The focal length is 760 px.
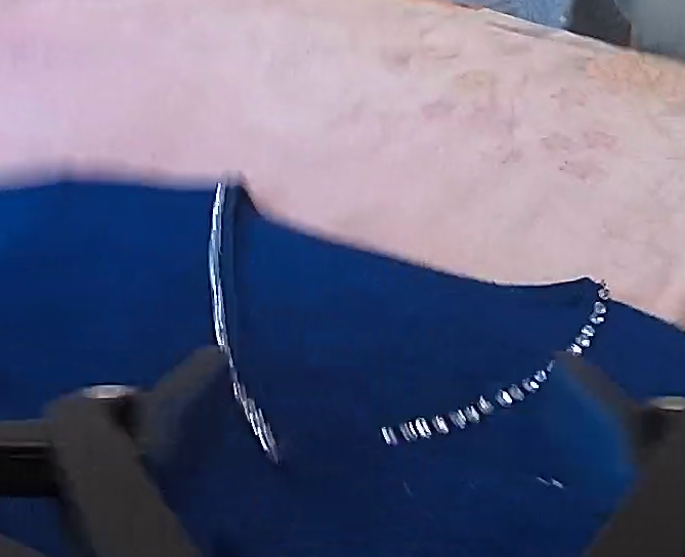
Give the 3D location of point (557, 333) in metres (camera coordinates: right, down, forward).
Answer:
(0.085, 0.023, 0.296)

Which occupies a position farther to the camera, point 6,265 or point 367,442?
point 6,265

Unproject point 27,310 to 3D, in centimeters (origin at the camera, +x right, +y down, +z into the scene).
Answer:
(-13.1, 1.6, 29.9)

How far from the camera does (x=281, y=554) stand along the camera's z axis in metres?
0.217

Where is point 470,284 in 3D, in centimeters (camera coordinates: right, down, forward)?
(5.5, 0.3, 32.8)

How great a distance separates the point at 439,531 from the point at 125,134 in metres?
0.309

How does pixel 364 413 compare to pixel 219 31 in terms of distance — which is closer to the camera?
pixel 364 413

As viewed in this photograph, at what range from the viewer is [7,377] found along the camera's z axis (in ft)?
0.875

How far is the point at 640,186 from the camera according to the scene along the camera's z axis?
405 mm

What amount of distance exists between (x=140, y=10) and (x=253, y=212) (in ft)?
1.147

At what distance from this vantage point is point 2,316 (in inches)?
11.58

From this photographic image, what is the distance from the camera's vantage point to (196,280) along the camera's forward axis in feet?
1.055

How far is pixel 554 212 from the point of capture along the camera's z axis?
382mm

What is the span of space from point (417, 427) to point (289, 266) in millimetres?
106

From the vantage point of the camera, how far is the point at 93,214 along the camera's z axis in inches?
14.09

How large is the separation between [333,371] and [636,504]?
21.4cm

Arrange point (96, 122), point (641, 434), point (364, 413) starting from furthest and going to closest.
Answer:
point (96, 122), point (364, 413), point (641, 434)

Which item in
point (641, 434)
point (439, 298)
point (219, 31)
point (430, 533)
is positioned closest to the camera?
point (641, 434)

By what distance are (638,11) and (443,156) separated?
4.827 feet

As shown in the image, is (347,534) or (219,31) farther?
(219,31)

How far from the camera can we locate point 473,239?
1.184 ft

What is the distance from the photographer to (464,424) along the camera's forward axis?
10.26 inches

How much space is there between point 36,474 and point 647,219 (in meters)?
0.353
